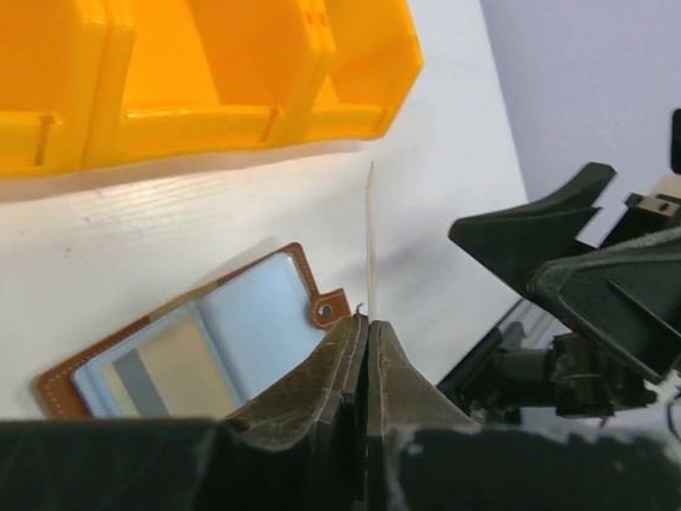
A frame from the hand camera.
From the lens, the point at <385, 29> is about 377 mm away.
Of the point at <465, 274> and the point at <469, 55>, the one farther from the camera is the point at <469, 55>.
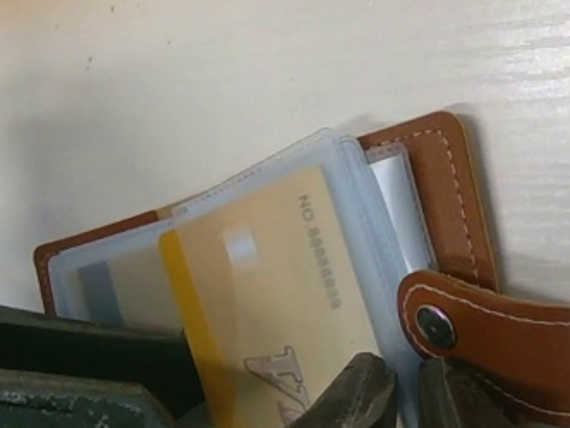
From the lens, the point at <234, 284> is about 179 mm away.
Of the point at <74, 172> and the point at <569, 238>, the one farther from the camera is the point at <74, 172>.
